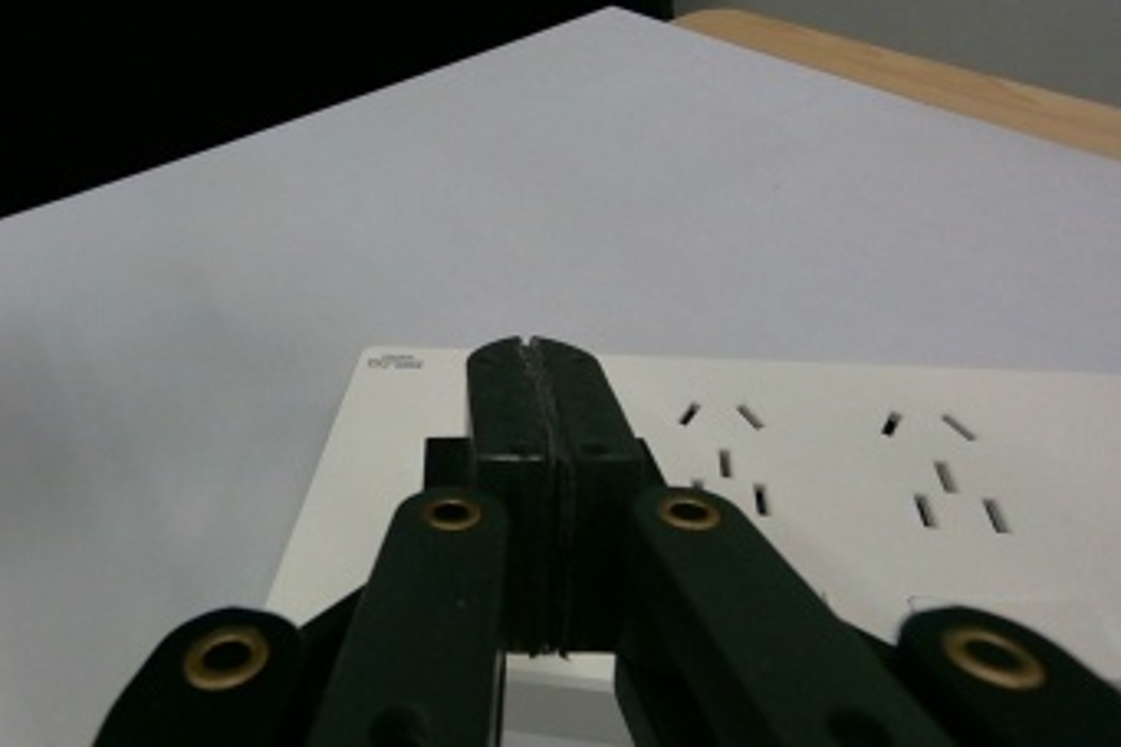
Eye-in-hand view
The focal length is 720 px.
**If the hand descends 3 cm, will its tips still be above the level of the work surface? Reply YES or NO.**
YES

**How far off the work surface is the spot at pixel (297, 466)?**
Around 0.0 cm

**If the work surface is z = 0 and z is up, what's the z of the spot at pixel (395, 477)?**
Around 2.4 cm

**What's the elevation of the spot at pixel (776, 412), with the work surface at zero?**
Around 2.5 cm

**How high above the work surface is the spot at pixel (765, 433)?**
Around 2.5 cm

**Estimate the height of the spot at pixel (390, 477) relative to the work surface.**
Around 2.4 cm

